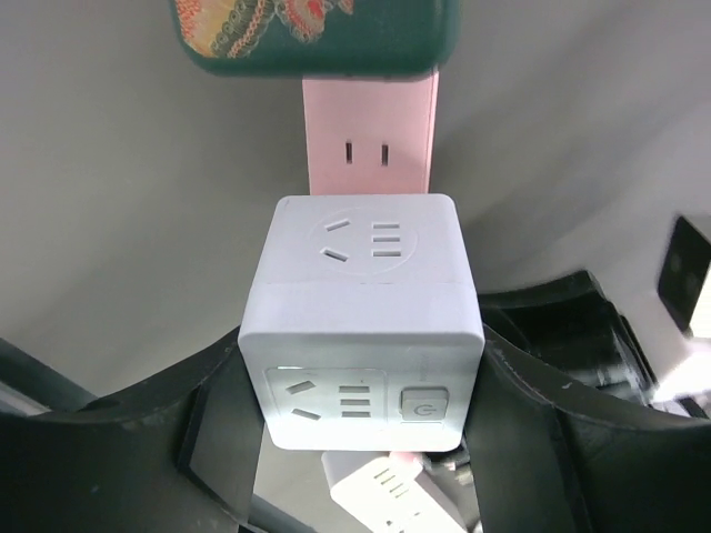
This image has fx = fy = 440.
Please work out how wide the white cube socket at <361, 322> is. Approximately 0.058 m
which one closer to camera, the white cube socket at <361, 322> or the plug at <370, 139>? The white cube socket
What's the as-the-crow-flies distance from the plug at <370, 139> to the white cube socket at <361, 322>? Approximately 0.088 m
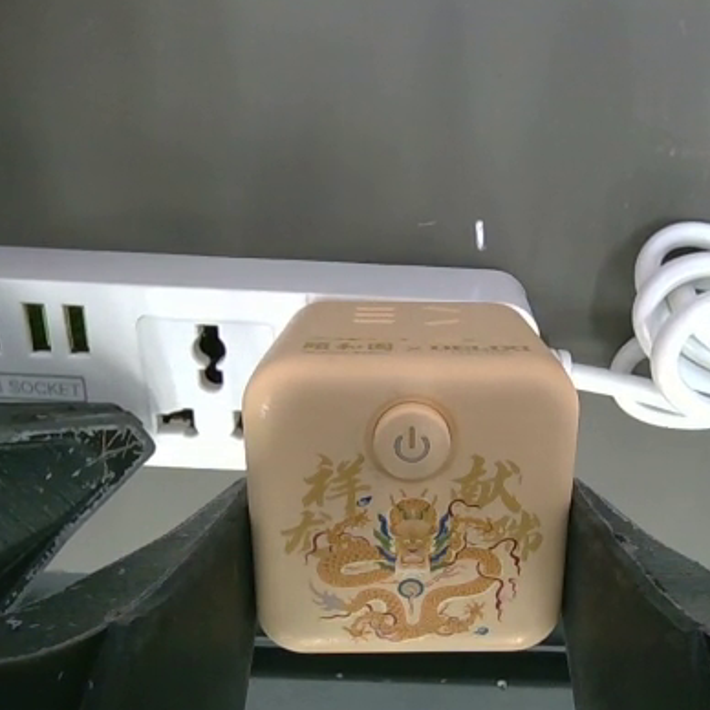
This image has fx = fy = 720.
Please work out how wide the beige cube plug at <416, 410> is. Approximately 0.055 m
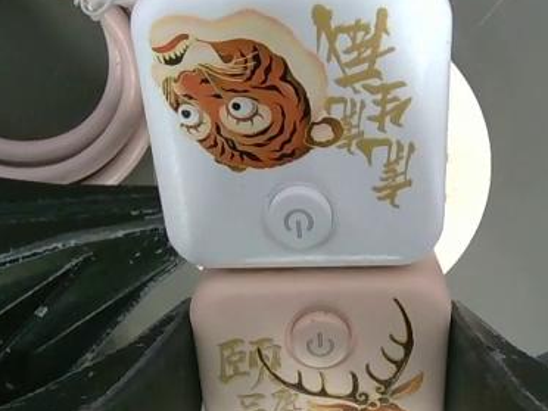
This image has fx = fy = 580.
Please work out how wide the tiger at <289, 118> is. Approximately 0.030 m
